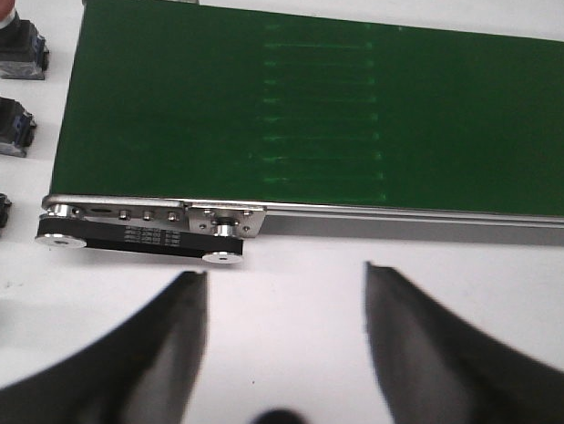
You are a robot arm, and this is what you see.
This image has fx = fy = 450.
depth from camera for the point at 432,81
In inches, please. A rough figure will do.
Its depth is about 13 in.

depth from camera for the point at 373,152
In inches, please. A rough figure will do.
Its depth is about 12 in.

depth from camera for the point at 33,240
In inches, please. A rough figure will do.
Its depth is about 13 in.

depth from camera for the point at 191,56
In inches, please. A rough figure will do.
Its depth is about 12 in.

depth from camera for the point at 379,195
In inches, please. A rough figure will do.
Its depth is about 11 in.

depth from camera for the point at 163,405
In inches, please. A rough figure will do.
Its depth is about 4 in.

